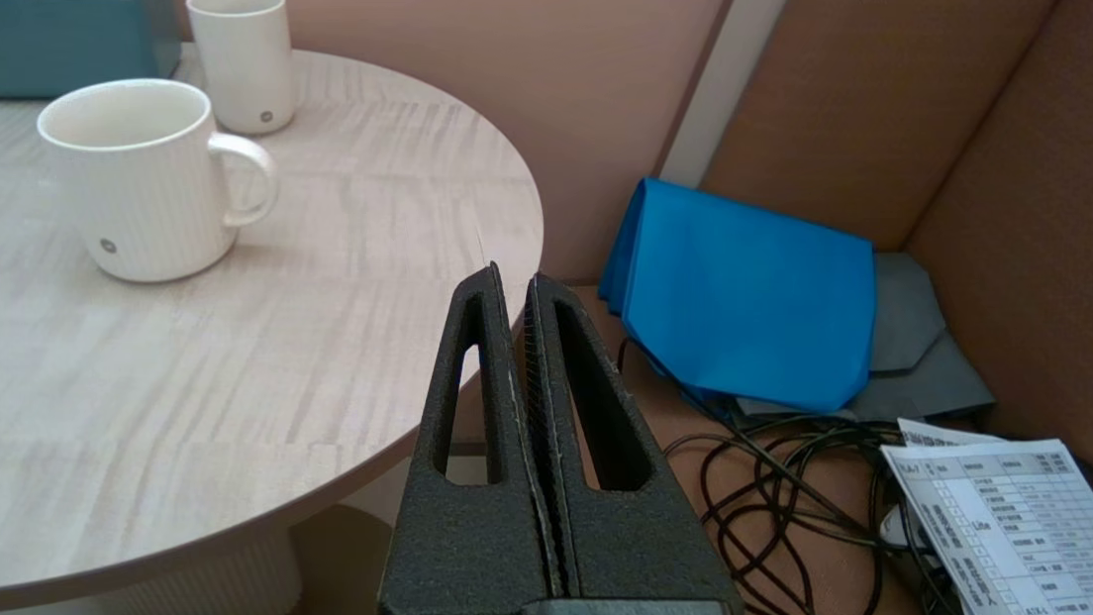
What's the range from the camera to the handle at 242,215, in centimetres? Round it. 41 centimetres
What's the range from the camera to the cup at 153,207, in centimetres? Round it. 36 centimetres
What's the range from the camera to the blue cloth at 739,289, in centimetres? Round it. 73 centimetres
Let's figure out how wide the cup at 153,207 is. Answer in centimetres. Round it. 11 centimetres
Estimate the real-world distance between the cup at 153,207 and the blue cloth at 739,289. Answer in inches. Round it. 24 inches
